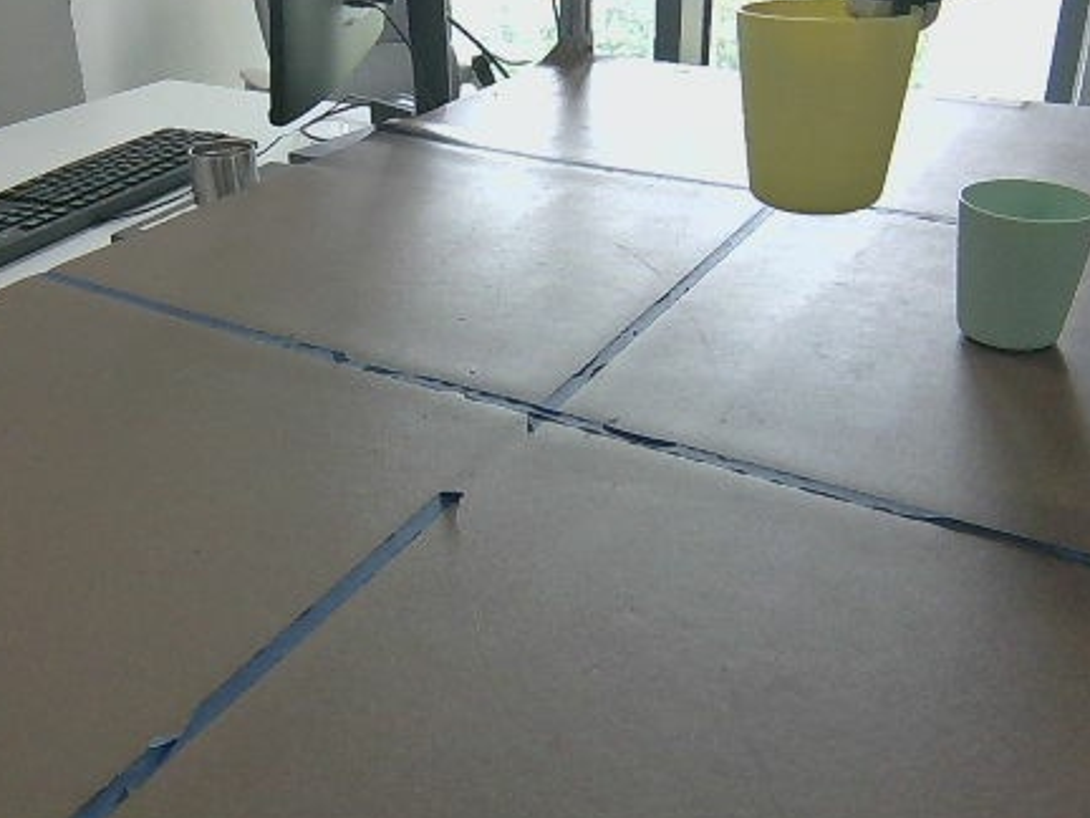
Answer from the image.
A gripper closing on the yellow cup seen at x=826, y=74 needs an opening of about 6.6 cm.
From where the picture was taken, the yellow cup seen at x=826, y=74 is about 49.3 cm away.
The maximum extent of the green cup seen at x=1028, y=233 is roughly 10.2 cm.
